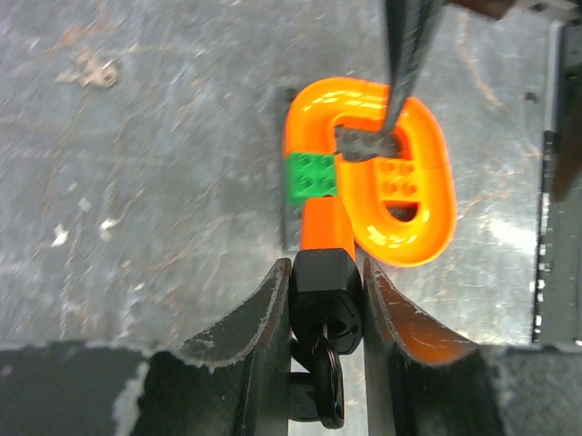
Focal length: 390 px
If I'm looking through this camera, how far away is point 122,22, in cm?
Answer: approximately 29 cm
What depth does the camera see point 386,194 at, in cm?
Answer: approximately 27 cm
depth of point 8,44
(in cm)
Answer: approximately 26 cm
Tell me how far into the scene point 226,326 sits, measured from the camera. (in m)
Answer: approximately 0.09 m
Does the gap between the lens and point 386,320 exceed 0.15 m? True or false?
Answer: false
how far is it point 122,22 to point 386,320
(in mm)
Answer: approximately 293 mm
